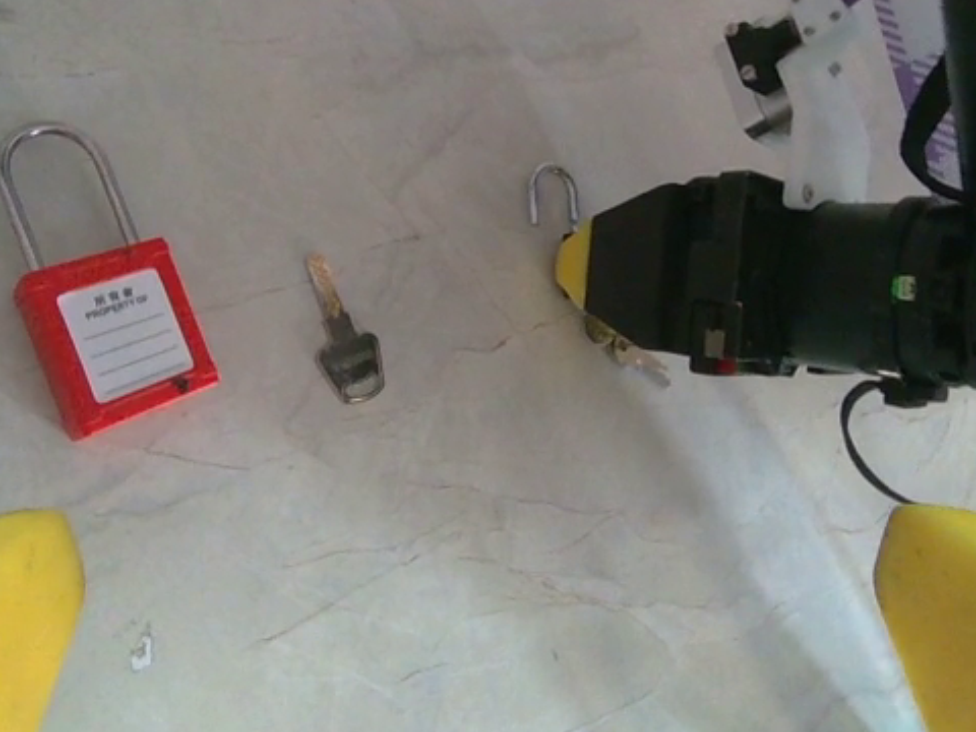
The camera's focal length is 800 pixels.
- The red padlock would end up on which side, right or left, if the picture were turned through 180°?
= right
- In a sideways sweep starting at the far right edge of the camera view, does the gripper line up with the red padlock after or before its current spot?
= after
